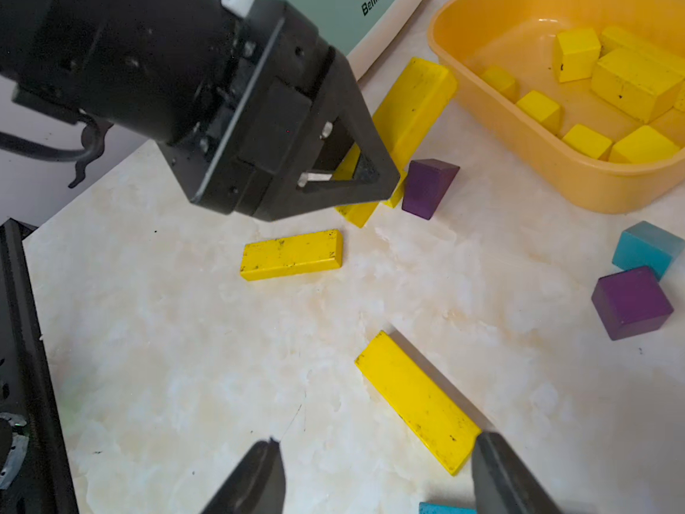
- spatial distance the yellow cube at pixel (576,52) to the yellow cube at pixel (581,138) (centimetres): 9.4
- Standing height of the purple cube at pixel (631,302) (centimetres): 3.0
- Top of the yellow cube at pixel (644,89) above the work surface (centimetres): 3.2
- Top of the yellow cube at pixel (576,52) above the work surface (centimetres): 3.3
